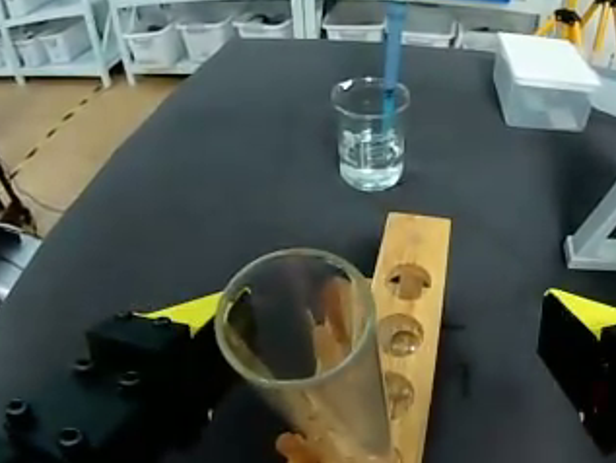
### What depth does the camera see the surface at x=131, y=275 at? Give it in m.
0.325 m

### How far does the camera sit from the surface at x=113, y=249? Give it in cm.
34.5 cm

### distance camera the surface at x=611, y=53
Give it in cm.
166.6 cm

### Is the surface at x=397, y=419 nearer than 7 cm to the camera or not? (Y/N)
N

